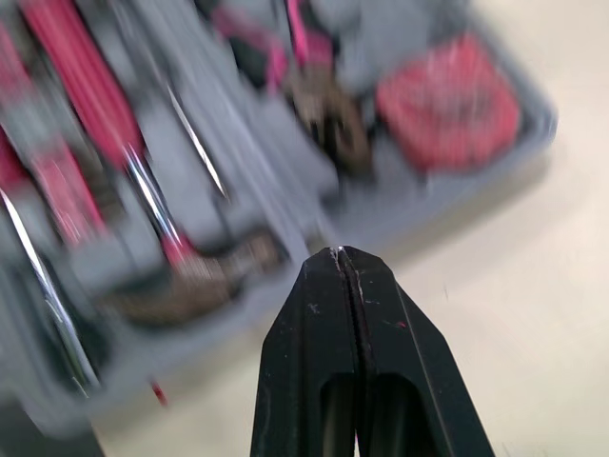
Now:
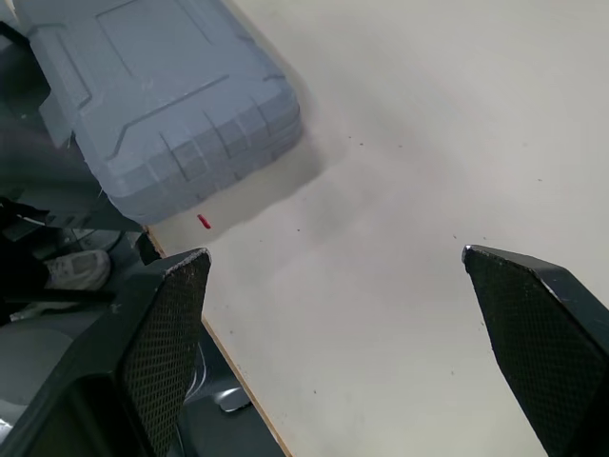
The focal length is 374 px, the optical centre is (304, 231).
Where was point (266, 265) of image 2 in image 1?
out of view
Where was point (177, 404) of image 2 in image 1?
on the gripper
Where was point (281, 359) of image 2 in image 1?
out of view
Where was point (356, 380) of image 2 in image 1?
out of view
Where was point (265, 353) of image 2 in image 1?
out of view
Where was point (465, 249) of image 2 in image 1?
on the gripper
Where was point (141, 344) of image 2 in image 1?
on the gripper
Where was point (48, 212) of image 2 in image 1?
out of view
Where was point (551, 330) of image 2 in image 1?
on the gripper
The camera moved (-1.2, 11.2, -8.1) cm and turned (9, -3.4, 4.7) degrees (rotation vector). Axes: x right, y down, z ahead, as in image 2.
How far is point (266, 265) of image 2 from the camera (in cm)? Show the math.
In image 1: out of view, so can't triangulate
Estimated depth ≈ 20.5 cm
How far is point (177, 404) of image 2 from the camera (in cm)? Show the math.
In image 1: it moves with the camera, so can't triangulate
Estimated depth ≈ 7.5 cm
